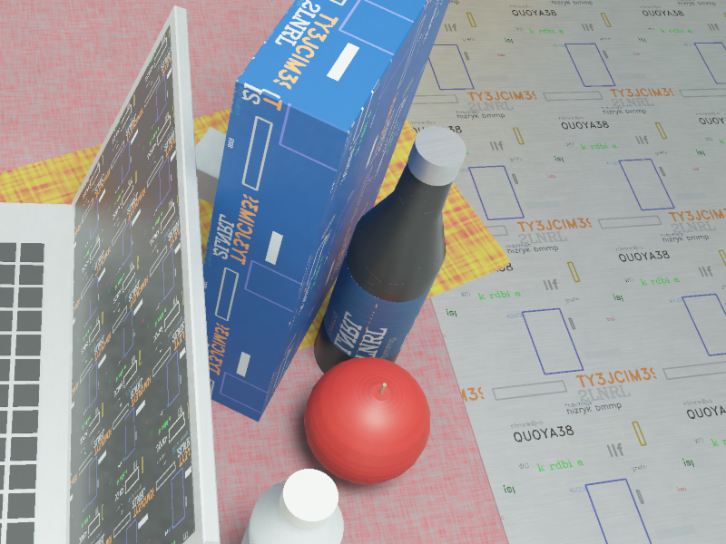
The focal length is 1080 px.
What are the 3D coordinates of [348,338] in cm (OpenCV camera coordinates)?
(-1.0, 4.5, 73.0)

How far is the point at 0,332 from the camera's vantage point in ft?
2.38

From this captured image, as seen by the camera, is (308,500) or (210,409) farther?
(308,500)

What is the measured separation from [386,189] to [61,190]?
0.845 ft

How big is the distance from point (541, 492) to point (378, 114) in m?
1.31

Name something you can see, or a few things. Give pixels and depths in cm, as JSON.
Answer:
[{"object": "box", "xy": [302, 177], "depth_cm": 54.0}]

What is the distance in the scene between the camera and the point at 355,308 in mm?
703

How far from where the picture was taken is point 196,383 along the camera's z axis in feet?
1.69

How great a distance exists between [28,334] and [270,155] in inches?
11.10

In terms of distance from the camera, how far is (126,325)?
0.62m

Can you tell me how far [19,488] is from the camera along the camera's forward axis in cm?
66.8

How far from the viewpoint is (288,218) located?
1.867 ft

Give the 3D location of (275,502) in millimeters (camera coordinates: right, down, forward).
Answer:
(-48, 127, 594)

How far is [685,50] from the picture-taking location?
2.55 m

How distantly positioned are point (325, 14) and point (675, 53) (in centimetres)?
215.6

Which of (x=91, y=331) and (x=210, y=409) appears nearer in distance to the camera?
(x=210, y=409)

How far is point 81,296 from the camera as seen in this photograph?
0.72 m

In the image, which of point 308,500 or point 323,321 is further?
point 323,321
